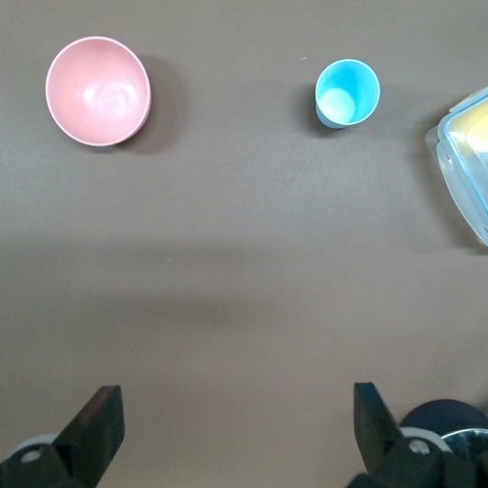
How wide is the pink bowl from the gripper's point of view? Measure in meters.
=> 0.130 metres
